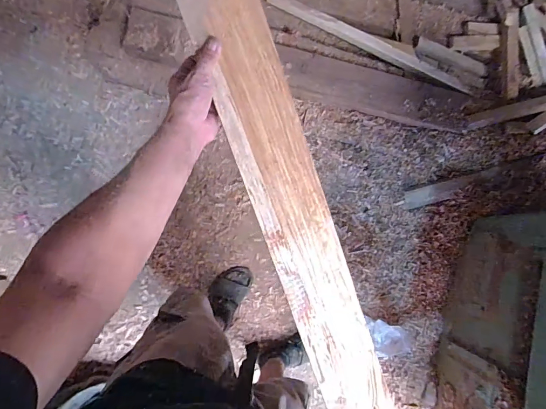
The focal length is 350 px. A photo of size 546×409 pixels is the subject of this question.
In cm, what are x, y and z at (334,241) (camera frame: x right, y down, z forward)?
(10.1, 6.0, 56.2)

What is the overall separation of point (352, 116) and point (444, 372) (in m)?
0.965

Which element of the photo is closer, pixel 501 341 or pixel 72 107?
pixel 501 341

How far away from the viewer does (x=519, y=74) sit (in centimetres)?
125.3

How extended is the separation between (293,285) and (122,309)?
936 mm

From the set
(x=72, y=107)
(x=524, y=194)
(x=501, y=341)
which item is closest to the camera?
(x=501, y=341)

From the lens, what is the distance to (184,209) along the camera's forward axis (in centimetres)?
132.2

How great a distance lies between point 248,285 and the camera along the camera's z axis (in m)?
1.283

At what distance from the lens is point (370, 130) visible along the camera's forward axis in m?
1.284

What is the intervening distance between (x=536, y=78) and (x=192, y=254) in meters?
1.429

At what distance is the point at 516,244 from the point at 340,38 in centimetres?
97.6

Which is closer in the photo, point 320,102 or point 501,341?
point 501,341

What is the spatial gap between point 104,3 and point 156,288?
3.325 ft

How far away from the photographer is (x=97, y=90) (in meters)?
1.334

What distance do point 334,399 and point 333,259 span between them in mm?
245

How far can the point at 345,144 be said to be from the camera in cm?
130.5

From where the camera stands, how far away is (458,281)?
3.968 feet

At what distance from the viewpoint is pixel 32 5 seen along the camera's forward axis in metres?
1.325

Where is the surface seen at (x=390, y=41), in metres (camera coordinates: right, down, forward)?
(0.444, -0.616, 1.296)

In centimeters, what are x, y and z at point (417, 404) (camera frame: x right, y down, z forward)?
(53.1, 73.3, 124.5)

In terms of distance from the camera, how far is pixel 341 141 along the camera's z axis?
1.306 m

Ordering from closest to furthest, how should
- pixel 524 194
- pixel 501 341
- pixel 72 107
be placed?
pixel 501 341 → pixel 524 194 → pixel 72 107
